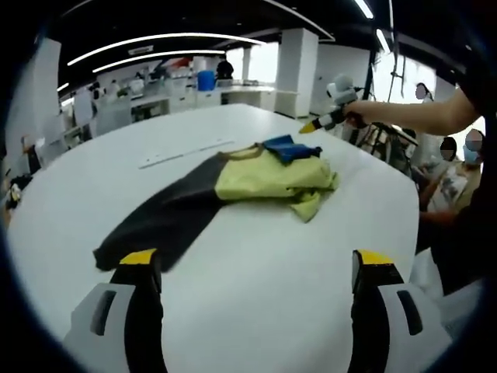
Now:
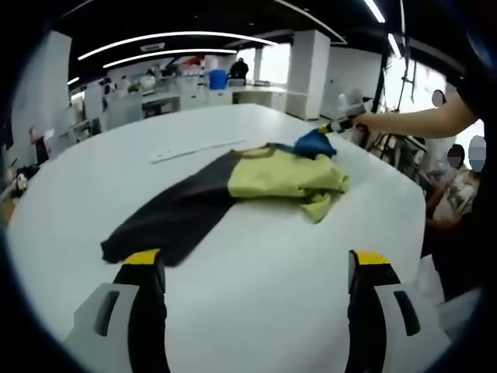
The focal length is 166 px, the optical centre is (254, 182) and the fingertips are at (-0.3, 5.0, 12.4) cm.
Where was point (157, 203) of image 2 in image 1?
[146, 209]
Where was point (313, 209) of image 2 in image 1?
[303, 208]
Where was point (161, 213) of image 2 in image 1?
[151, 218]
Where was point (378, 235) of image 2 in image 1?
[371, 231]
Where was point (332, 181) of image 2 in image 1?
[321, 179]
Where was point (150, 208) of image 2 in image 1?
[139, 214]
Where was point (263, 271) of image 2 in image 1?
[255, 273]
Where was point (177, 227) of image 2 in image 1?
[167, 231]
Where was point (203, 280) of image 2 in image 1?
[195, 283]
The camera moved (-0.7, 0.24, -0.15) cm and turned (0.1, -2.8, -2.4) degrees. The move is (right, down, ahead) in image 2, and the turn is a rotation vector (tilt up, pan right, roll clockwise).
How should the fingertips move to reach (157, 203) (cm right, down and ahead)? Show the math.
Same point in image 1: (146, 209)
Lens distortion: too large to triangulate
Depth ≈ 24.4 cm
Right of the camera ≈ -16.5 cm
Down from the camera ≈ 3.6 cm
Offset = (right, down, depth) - fingertips = (-16.5, 3.6, 24.4) - (-0.3, 5.0, 12.4) = (-16.2, -1.4, 12.0) cm
Between the fingers? no
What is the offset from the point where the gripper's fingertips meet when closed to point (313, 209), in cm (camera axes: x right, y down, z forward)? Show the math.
Same point in image 1: (303, 208)
Lens distortion: small
Corrected for the turn = (303, 208) rotated by (-0.1, 2.8, 2.4) degrees = (311, 211)
Disparity in x = 311 - 313 = -2 px, too small to triangulate
Depth ≈ 26.5 cm
Right of the camera ≈ 10.0 cm
Down from the camera ≈ 4.5 cm
Offset = (right, down, depth) - fingertips = (10.0, 4.5, 26.5) - (-0.3, 5.0, 12.4) = (10.3, -0.5, 14.1) cm
Between the fingers? no
